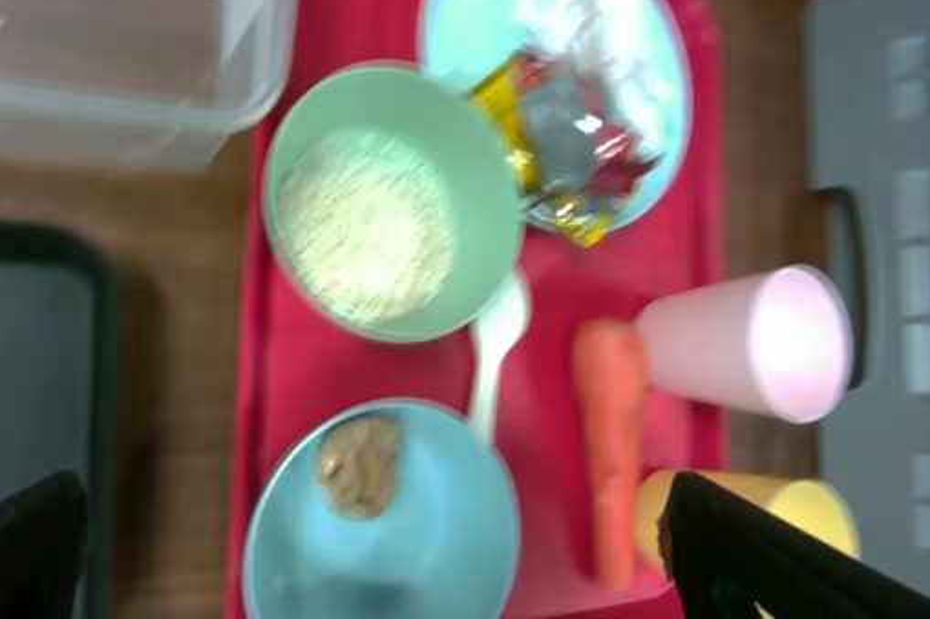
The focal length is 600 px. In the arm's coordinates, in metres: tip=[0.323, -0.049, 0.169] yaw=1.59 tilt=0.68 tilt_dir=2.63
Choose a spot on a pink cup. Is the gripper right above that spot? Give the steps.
Pink cup: pixel (748, 336)
Spot straight below the gripper: (223, 410)
Offset right in the image ~ 0.228 m
Offset up in the image ~ 0.035 m
Image right, in the arm's axes = (cos(yaw), sin(yaw)) = (cos(1.59), sin(1.59)) = (-0.019, 1.000)
Image up, in the arm's axes = (-sin(yaw), cos(yaw)) = (-1.000, -0.019)
Move = offset right * image right + offset up * image up = 0.228 * (-0.019, 1.000) + 0.035 * (-1.000, -0.019) = (-0.039, 0.227) m
Target = tip + move = (0.323, -0.049) + (-0.039, 0.227) = (0.284, 0.178) m
Length of the move = sqrt((-0.039)**2 + 0.227**2) = 0.230 m
Lined up (within 0.02 m)? 0.230 >= 0.02, so no
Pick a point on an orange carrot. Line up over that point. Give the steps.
Orange carrot: pixel (609, 346)
Spot straight below the gripper: (223, 410)
Offset right in the image ~ 0.191 m
Offset up in the image ~ 0.031 m
Image right, in the arm's axes = (cos(yaw), sin(yaw)) = (cos(1.59), sin(1.59)) = (-0.019, 1.000)
Image up, in the arm's axes = (-sin(yaw), cos(yaw)) = (-1.000, -0.019)
Move = offset right * image right + offset up * image up = 0.191 * (-0.019, 1.000) + 0.031 * (-1.000, -0.019) = (-0.035, 0.190) m
Target = tip + move = (0.323, -0.049) + (-0.035, 0.190) = (0.288, 0.141) m
Length of the move = sqrt((-0.035)**2 + 0.190**2) = 0.193 m
Lined up before moving (within 0.02 m)? 0.193 >= 0.02, so no
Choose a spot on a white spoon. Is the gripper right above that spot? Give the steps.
White spoon: pixel (499, 324)
Spot straight below the gripper: (223, 410)
Offset right in the image ~ 0.139 m
Offset up in the image ~ 0.042 m
Image right, in the arm's axes = (cos(yaw), sin(yaw)) = (cos(1.59), sin(1.59)) = (-0.019, 1.000)
Image up, in the arm's axes = (-sin(yaw), cos(yaw)) = (-1.000, -0.019)
Move = offset right * image right + offset up * image up = 0.139 * (-0.019, 1.000) + 0.042 * (-1.000, -0.019) = (-0.045, 0.138) m
Target = tip + move = (0.323, -0.049) + (-0.045, 0.138) = (0.278, 0.089) m
Length of the move = sqrt((-0.045)**2 + 0.138**2) = 0.145 m
Lined up (within 0.02 m)? 0.145 >= 0.02, so no
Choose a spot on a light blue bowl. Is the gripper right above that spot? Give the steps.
Light blue bowl: pixel (419, 563)
Spot straight below the gripper: (223, 410)
Offset right in the image ~ 0.095 m
Offset up in the image ~ -0.075 m
Image right, in the arm's axes = (cos(yaw), sin(yaw)) = (cos(1.59), sin(1.59)) = (-0.019, 1.000)
Image up, in the arm's axes = (-sin(yaw), cos(yaw)) = (-1.000, -0.019)
Move = offset right * image right + offset up * image up = 0.095 * (-0.019, 1.000) + (-0.075) * (-1.000, -0.019) = (0.073, 0.096) m
Target = tip + move = (0.323, -0.049) + (0.073, 0.096) = (0.396, 0.047) m
Length of the move = sqrt(0.073**2 + 0.096**2) = 0.121 m
Lined up (within 0.02 m)? 0.121 >= 0.02, so no
